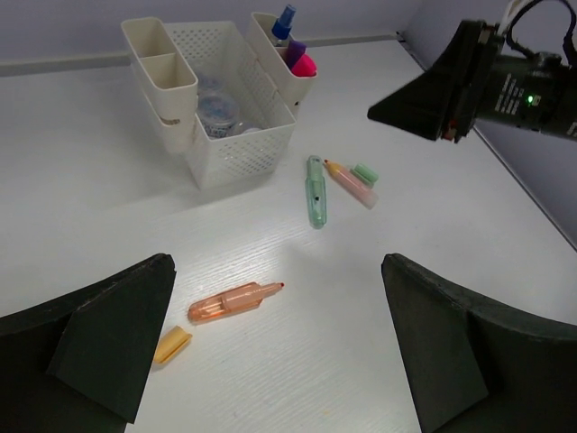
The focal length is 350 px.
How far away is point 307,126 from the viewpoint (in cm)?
58.7

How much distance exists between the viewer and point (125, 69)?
0.525 metres

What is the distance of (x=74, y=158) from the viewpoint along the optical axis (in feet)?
1.413

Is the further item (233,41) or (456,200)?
(456,200)

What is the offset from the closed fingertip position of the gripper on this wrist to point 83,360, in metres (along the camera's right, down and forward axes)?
(-0.046, 0.018, -0.062)

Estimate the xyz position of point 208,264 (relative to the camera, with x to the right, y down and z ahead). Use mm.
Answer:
(-98, 51, 420)

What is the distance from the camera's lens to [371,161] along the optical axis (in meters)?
0.595

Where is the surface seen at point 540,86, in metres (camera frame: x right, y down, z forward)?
(0.198, -0.108, 0.277)

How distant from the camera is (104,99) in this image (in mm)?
487

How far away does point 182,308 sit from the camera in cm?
38.6

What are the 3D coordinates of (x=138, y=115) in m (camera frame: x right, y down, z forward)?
(-0.214, -0.148, 0.492)

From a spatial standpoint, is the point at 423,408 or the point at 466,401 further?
the point at 423,408

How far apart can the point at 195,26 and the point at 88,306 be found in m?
0.486

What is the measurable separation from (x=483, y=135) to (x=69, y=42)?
2.619 feet

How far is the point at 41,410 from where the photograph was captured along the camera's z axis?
0.074 m

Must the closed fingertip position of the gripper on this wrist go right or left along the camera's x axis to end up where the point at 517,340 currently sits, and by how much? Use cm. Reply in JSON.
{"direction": "right", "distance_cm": 4.6}

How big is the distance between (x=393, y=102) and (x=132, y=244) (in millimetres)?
321

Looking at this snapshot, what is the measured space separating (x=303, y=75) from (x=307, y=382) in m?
0.371

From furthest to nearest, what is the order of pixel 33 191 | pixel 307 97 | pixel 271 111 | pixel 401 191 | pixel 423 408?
pixel 307 97 → pixel 401 191 → pixel 271 111 → pixel 33 191 → pixel 423 408

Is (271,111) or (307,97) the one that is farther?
(307,97)

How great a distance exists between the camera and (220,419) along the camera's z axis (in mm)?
346

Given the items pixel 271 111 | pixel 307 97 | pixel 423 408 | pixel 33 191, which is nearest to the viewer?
pixel 423 408

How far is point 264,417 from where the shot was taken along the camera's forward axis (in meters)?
0.360

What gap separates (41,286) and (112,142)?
201 mm

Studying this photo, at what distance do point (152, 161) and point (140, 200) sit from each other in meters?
0.063

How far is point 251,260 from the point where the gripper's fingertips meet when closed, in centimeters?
29.5

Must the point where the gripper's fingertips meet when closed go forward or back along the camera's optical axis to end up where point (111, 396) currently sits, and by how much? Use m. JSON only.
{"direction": "back", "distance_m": 0.049}
